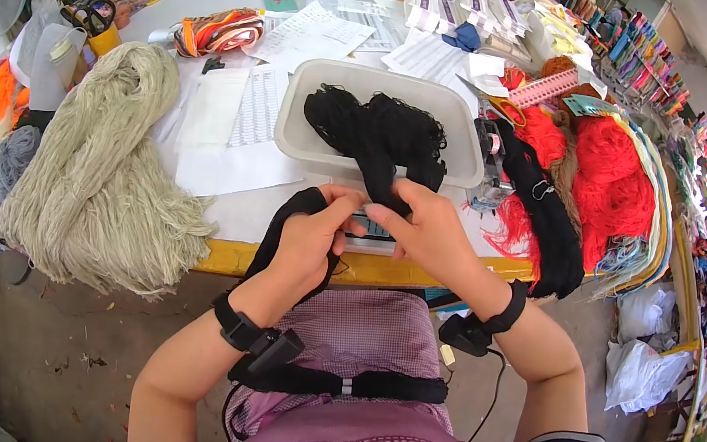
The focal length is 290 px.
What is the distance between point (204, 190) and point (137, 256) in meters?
0.14

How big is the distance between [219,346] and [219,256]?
13.7 centimetres

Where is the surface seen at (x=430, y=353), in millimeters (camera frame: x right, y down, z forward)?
(157, 269, 518)

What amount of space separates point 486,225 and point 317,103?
0.34m

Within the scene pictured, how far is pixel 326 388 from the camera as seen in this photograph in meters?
0.40

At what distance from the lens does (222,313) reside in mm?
262

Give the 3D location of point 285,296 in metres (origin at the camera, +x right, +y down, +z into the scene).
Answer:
(-0.069, 0.078, 0.279)

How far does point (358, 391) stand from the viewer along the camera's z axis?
41.3 cm

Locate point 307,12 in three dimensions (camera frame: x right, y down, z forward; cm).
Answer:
(-11.9, -55.4, 60.4)

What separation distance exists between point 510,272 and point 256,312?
15.68 inches

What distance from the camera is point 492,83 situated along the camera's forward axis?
624 millimetres

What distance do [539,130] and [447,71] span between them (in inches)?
10.55

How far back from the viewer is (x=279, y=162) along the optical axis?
1.383ft

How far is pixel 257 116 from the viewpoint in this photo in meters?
0.45

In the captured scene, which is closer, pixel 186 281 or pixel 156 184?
pixel 156 184

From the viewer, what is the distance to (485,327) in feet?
0.90

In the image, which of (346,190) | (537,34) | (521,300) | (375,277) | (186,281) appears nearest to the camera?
(521,300)

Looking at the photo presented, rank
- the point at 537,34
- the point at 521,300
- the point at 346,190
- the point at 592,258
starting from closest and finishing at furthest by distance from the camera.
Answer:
the point at 521,300 < the point at 346,190 < the point at 592,258 < the point at 537,34

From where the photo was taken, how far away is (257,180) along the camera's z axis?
40.7 centimetres

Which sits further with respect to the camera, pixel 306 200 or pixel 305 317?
pixel 305 317

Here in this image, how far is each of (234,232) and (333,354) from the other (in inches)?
13.17

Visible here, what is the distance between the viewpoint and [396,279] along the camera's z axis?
15.36 inches
